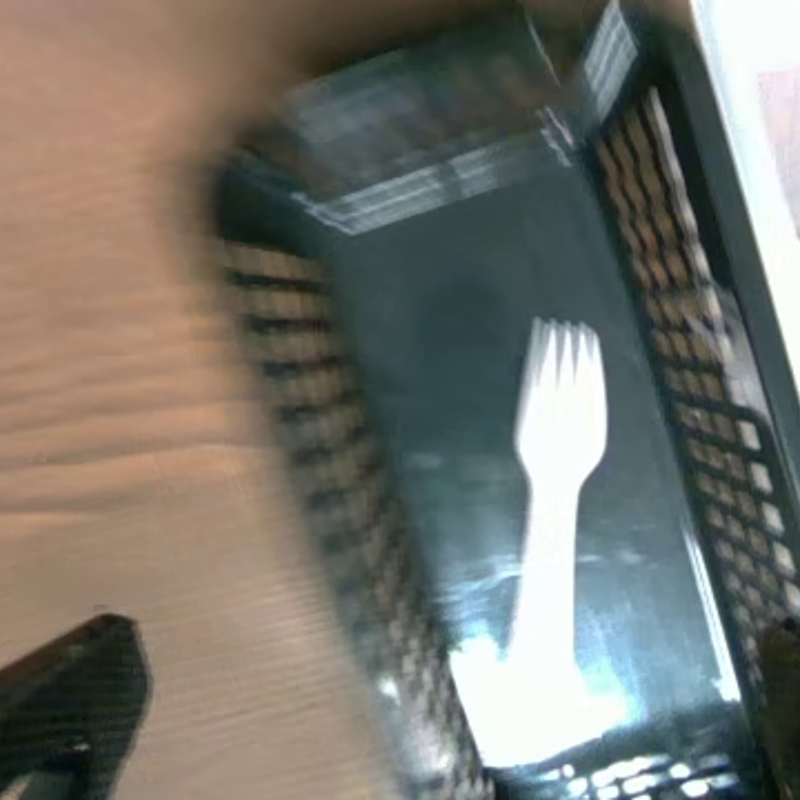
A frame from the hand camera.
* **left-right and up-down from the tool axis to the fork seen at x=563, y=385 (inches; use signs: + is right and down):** (1.7, 1.5)
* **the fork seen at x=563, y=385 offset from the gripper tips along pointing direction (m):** 0.166
